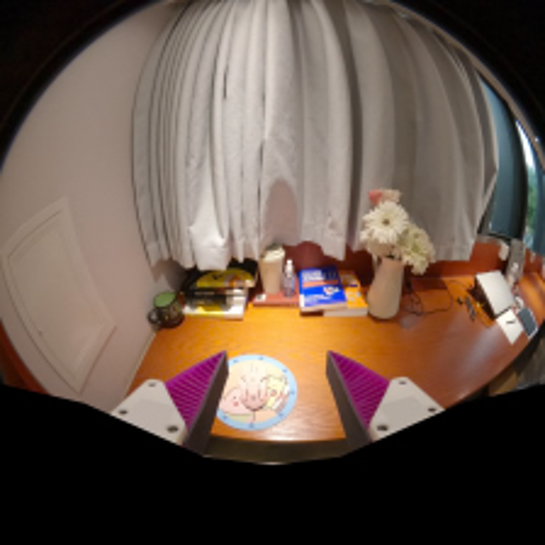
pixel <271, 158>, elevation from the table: 0.47 m.
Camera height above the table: 0.49 m.
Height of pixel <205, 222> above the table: 0.32 m.
